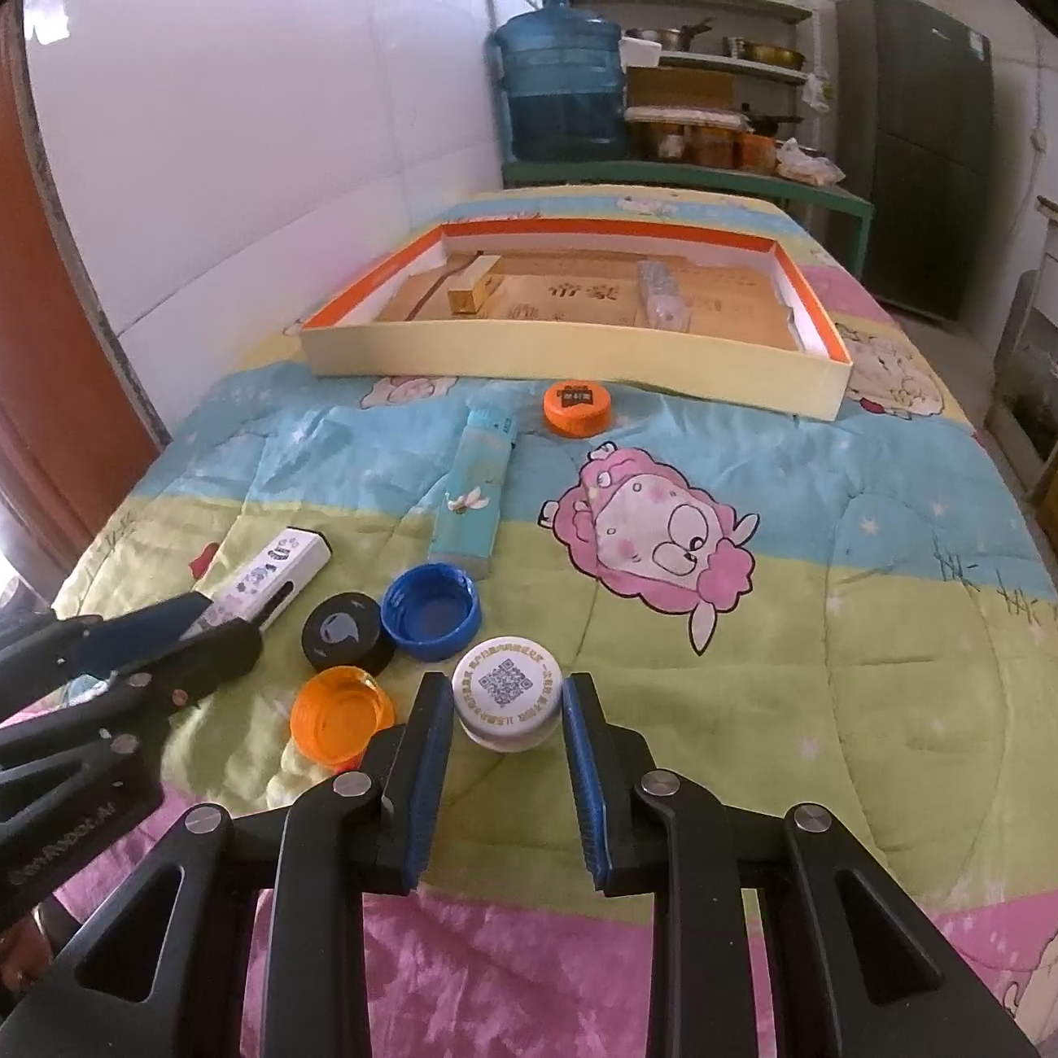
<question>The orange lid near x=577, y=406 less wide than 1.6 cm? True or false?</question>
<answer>False.</answer>
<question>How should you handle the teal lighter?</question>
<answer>I should grip it gently around the body, without squeezing hard, and keep it away from heat.</answer>
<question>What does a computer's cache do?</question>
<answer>It keeps frequently used data close at hand so the computer can get to it faster.</answer>
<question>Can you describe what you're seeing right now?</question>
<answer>I see black gripper jaws around a white cap with a QR code, with other coloured caps, a lighter and a shallow open box on a colourful quilt.</answer>
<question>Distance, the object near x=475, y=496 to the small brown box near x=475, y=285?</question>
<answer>Around 18.9 cm.</answer>
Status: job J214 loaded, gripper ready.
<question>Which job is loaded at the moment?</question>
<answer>Job J214.</answer>
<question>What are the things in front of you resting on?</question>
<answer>They are resting on a colourful quilted cloth with cartoon sheep printed on it.</answer>
